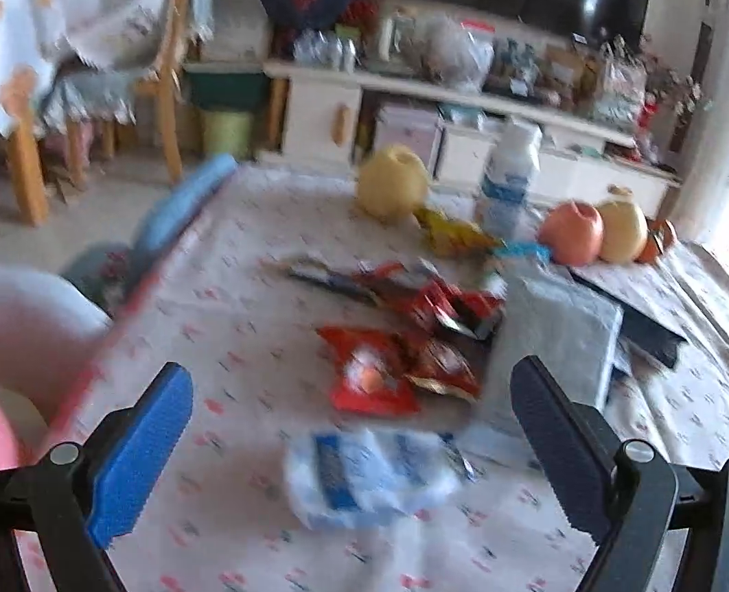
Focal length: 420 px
### Quick one: the spot at pixel (306,128) or the spot at pixel (487,494), which is farther out from the camera?
The spot at pixel (306,128).

### As seen in the photo, which lies farther from the camera: the spot at pixel (3,238) or the spot at pixel (546,339)?
The spot at pixel (3,238).

### what is the distance from camera to the spot at pixel (436,425) minus the distance to the spot at pixel (480,571)
7.3 cm.

### Say the depth of the spot at pixel (478,95).
128.7 cm.

### Estimate the true distance between the spot at pixel (487,494) and the spot at pixel (306,128).
134.4 cm.

